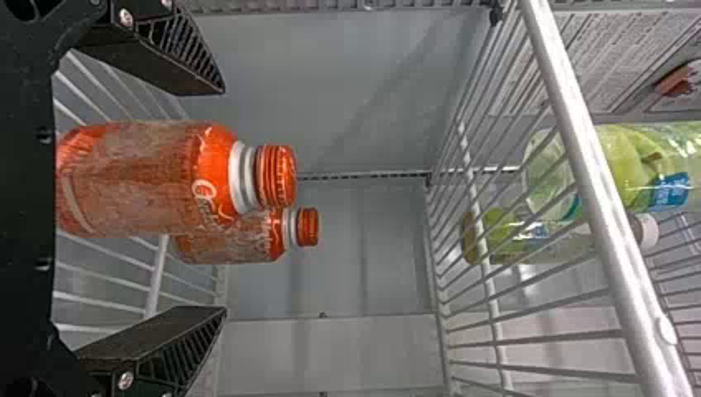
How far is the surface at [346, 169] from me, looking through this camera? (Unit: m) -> ~0.496 metres
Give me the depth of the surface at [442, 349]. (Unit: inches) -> ~17.1 inches
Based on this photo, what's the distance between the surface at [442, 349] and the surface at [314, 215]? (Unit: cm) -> ~24.0 centimetres
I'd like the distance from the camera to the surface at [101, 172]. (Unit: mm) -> ~184 millimetres
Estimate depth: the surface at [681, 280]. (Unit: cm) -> ~44.5 centimetres
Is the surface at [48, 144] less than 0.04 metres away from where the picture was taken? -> no
